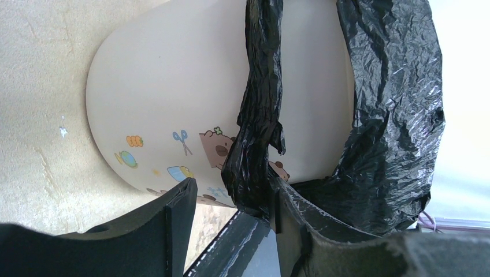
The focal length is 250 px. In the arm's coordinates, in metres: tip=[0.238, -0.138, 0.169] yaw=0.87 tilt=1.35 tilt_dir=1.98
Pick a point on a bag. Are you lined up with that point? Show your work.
Bag: pixel (373, 193)
Where the gripper would land if it went straight down: (235, 182)
Gap right in the picture ≈ 0.019 m
Gap up in the picture ≈ -0.007 m
Picture right, in the arm's axes = (cos(yaw), sin(yaw)) = (cos(0.87), sin(0.87)) = (0.645, 0.764)
Picture up, in the arm's axes = (-sin(yaw), cos(yaw)) = (-0.764, 0.645)
Move = gap right × picture right + gap up × picture up = 0.019 × (0.645, 0.764) + (-0.007) × (-0.764, 0.645) = (0.018, 0.010) m
New position = tip + move = (0.238, -0.138) + (0.018, 0.010) = (0.256, -0.128) m
Length of the move = √(0.018² + 0.010²) = 0.021 m
Lined up (within 0.02 m)? 0.021 ≥ 0.02, so no
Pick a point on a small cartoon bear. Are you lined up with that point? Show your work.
Small cartoon bear: pixel (216, 142)
Where the gripper would land if it went straight down: (235, 182)
Gap right in the picture ≈ 0.004 m
Gap up in the picture ≈ 0.027 m
Picture right, in the arm's axes = (cos(yaw), sin(yaw)) = (cos(0.87), sin(0.87)) = (0.645, 0.764)
Picture up, in the arm's axes = (-sin(yaw), cos(yaw)) = (-0.764, 0.645)
Move = gap right × picture right + gap up × picture up = 0.004 × (0.645, 0.764) + 0.027 × (-0.764, 0.645) = (-0.018, 0.020) m
New position = tip + move = (0.238, -0.138) + (-0.018, 0.020) = (0.220, -0.118) m
Length of the move = √((-0.018)² + 0.020²) = 0.027 m
Lined up (within 0.02 m)? 0.027 ≥ 0.02, so no
